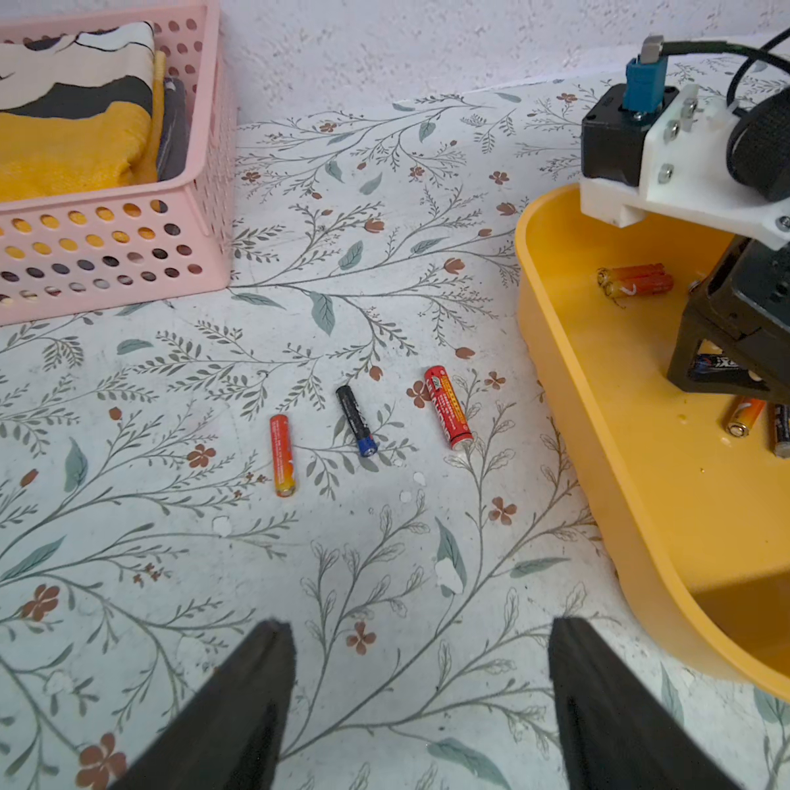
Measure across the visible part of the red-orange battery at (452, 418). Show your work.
Physical size ≈ 5.0 cm
Endpoints: (432, 366), (464, 447)
Size in the image = √((464 − 432)² + (447 − 366)²) = 87 px
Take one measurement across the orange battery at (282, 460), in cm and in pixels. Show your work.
Physical size ≈ 4.4 cm
Endpoints: (278, 414), (286, 497)
Size in the image = √((286 − 278)² + (497 − 414)²) = 83 px
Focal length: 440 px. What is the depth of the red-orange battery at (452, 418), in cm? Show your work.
Distance from the camera = focal length × physical size / size in the image = 440 × 5.0 / 87 = 25.3 cm
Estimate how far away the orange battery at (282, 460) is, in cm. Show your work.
Distance from the camera = focal length × physical size / size in the image = 440 × 4.4 / 83 = 23.3 cm
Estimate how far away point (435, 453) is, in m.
0.246
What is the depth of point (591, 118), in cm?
19.0
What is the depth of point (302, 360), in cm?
28.0
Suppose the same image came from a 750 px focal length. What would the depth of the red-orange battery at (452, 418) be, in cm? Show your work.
Distance from the camera = focal length × physical size / size in the image = 750 × 5.0 / 87 = 43.1 cm
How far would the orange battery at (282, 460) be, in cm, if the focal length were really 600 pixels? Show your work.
Distance from the camera = focal length × physical size / size in the image = 600 × 4.4 / 83 = 31.8 cm
